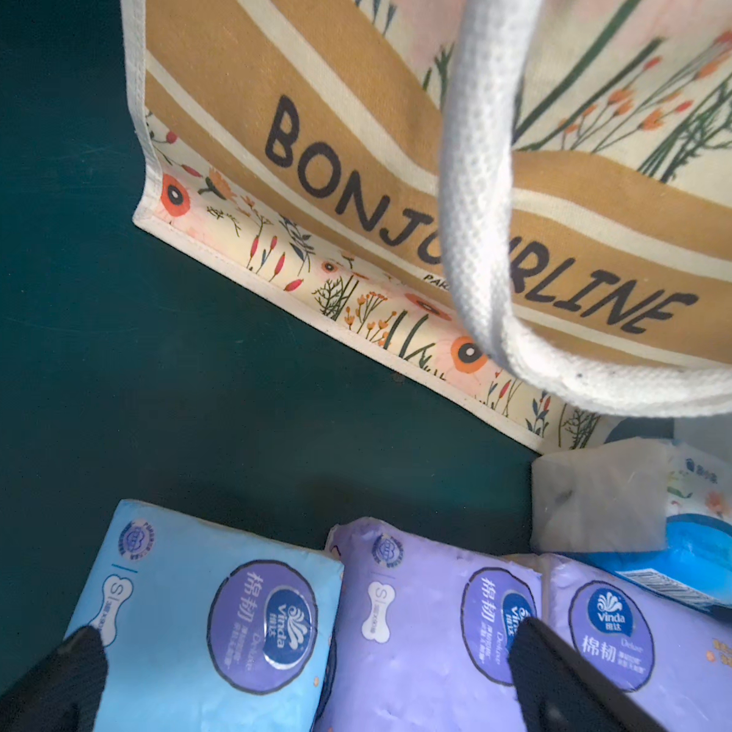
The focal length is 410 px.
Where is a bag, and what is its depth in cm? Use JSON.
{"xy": [678, 272], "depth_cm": 16.1}
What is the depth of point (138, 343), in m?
0.243
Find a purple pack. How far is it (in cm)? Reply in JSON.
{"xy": [434, 603], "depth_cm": 17.8}
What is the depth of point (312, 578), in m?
0.171
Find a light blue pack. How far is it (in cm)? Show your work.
Pixel: (210, 606)
Edge pixels: (77, 603), (324, 673)
Apparent size = √((324 - 77)² + (673 - 603)²) = 257 px
True size ≈ 9.5 cm
Depth = focal length × true size / apparent size = 410 × 9.5 / 257 = 15.2 cm
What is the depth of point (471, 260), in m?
0.093
